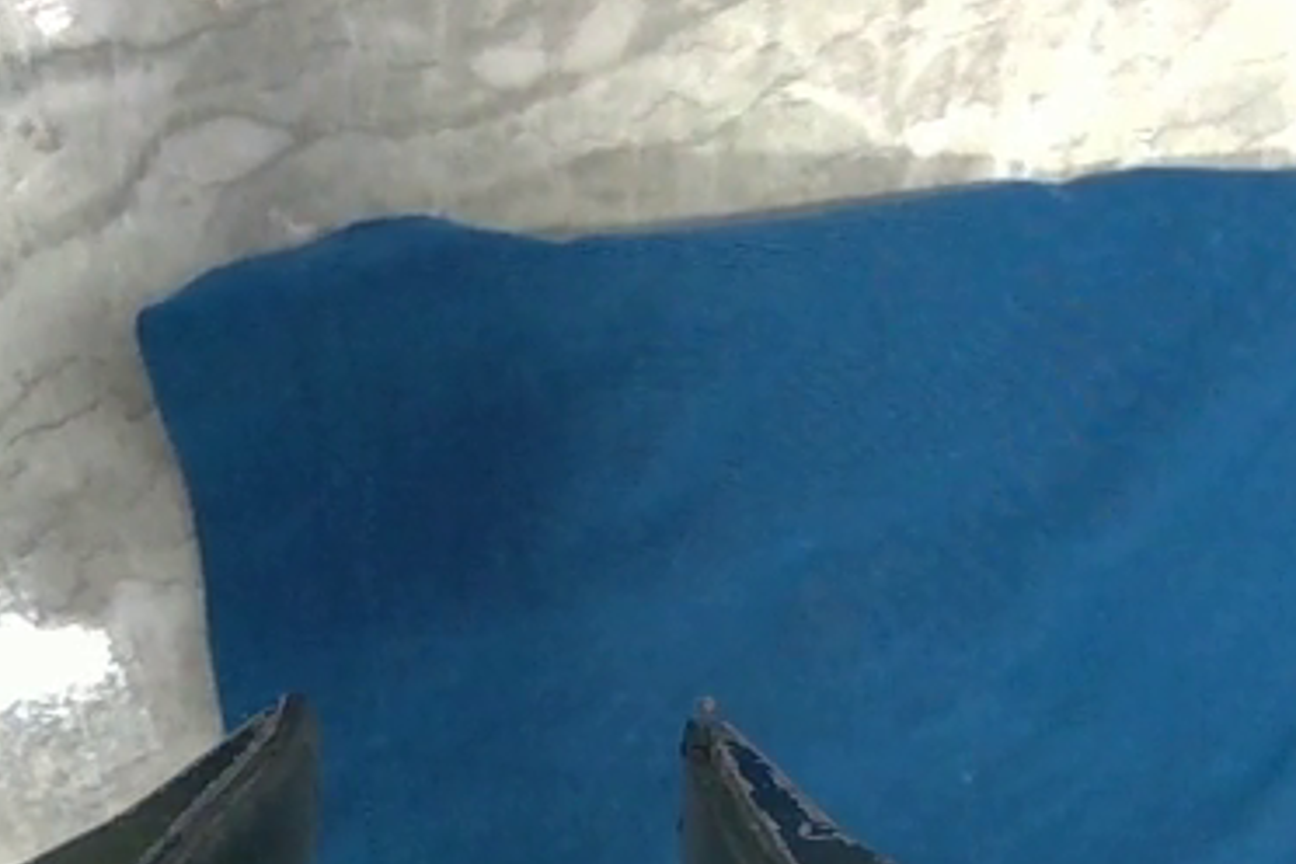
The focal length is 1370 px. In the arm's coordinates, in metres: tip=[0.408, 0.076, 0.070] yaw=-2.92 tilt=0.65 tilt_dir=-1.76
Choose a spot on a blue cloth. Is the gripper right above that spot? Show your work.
Blue cloth: pixel (1168, 548)
Spot straight below the gripper: (401, 592)
Error right in the image ≈ 0.135 m
Error up in the image ≈ -0.002 m
Image right, in the arm's axes = (cos(yaw), sin(yaw)) = (cos(-2.92), sin(-2.92)) = (-0.976, -0.220)
Image up, in the arm's axes = (-sin(yaw), cos(yaw)) = (0.220, -0.976)
Move = error right × image right + error up × image up = 0.135 × (-0.976, -0.220) + (-0.002) × (0.220, -0.976) = (-0.132, -0.028) m
Target = tip + move = (0.408, 0.076) + (-0.132, -0.028) = (0.276, 0.048) m
Distance to move = √((-0.132)² + (-0.028)²) = 0.135 m
Lined up (within 0.02 m)? 0.135 ≥ 0.02, so no
